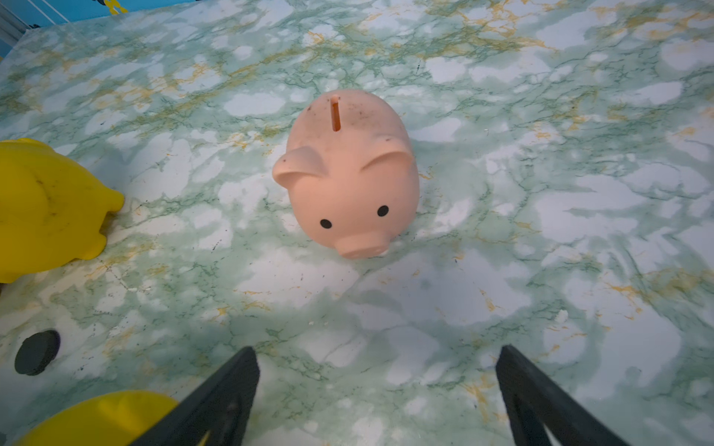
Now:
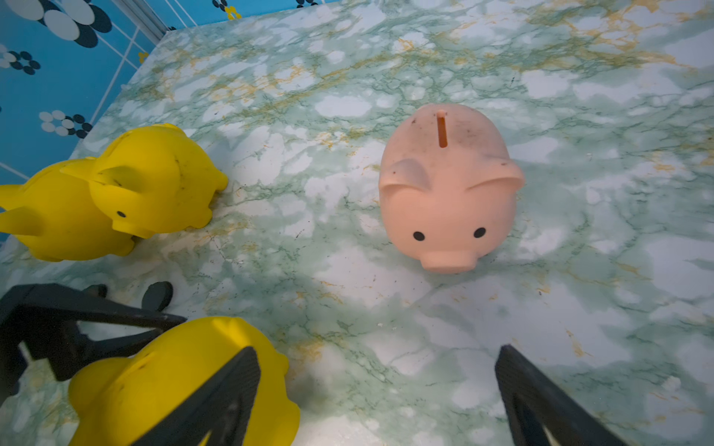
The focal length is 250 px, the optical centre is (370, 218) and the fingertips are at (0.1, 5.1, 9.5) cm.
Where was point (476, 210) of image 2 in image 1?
[374, 189]
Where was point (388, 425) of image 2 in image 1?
[326, 422]
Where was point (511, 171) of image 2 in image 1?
[395, 145]
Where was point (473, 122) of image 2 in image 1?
[366, 104]
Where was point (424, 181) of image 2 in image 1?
[319, 166]
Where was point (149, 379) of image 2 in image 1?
out of view
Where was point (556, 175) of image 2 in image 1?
[461, 151]
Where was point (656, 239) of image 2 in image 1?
[542, 197]
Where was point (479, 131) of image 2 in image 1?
[371, 112]
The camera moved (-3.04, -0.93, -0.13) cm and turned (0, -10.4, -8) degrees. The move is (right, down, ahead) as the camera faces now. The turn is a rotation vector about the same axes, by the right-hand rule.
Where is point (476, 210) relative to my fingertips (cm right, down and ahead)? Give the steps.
Match in image 1: (374, 189)
Lens distortion: small
With the camera's turn undone = (374, 189) rotated by (0, 10.4, 8) degrees = (424, 192)
Disparity in x = 424 − 476 = -52 px
Pixels from centre = 424 − 370 = 54 px
Depth = (focal length × move right − pixels from centre × move ahead) ÷ disparity = (250 × (-3.04) − 54 × (-0.13)) ÷ (-52) = (-760 − (-7.02)) ÷ (-52) = -752.98 ÷ (-52) = 14.5 cm
Right of the camera = (x − centre x) × depth ÷ focal length = (476 − 370) × 14.5 ÷ 250 = 6.1 cm
Down from the camera = (y − centre y) × depth ÷ focal length = (210 − 218) × 14.5 ÷ 250 = -0.5 cm
From the fingertips = (right, down, depth) − fingertips = (6.1, -0.5, 14.5) − (0.1, 5.1, 9.5) = (6.0, -5.6, 5.0) cm
Is that point where the fingertips would close? no
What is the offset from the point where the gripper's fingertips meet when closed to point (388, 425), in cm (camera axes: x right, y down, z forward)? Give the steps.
Match in image 1: (326, 422)
Lens distortion: small
With the camera's turn undone = (326, 422) rotated by (0, 10.4, 8) degrees = (345, 412)
Disparity in x = 345 − 388 = -43 px
Pixels from centre = 345 − 370 = -25 px
Depth = (focal length × move right − pixels from centre × move ahead) ÷ disparity = (250 × (-3.04) − (-25) × (-0.13)) ÷ (-43) = (-760 − 3.25) ÷ (-43) = -763.25 ÷ (-43) = 17.8 cm
Right of the camera ≈ 1.2 cm
Down from the camera ≈ 13.8 cm
From the fingertips = (right, down, depth) − fingertips = (1.2, 13.8, 17.8) − (0.1, 5.1, 9.5) = (1.1, 8.7, 8.3) cm
Is that point where the fingertips would close? no
